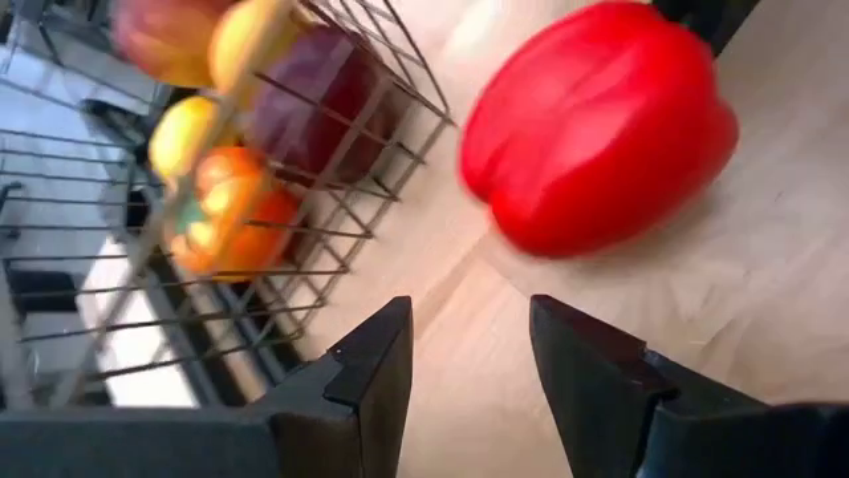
Cam view up-or-down from the gripper's centerline for the red apple near (328, 68):
up
TCP correction for the pepper near (600, 134) (inches):
1.4 right, then 1.7 up
TCP approach distance the red apple near (328, 68) (inches):
5.0
